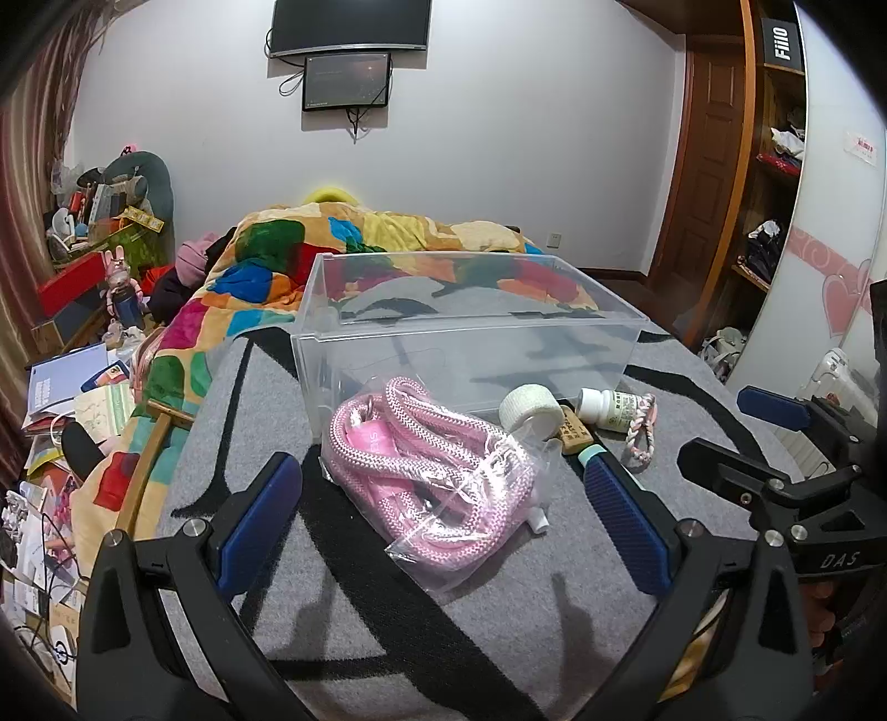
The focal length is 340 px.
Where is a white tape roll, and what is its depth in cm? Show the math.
Position in the image: (534, 401)
Opposite edges: (500, 405), (563, 414)
Size in the image = √((563 - 500)² + (414 - 405)²) = 64 px
Real size ≈ 4.1 cm
Distance = focal length × real size / size in the image = 340 × 4.1 / 64 = 21.8 cm
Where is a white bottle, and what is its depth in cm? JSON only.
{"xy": [605, 409], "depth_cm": 22.1}
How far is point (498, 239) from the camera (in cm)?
87.1
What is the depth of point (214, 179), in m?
1.232
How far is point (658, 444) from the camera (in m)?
0.219
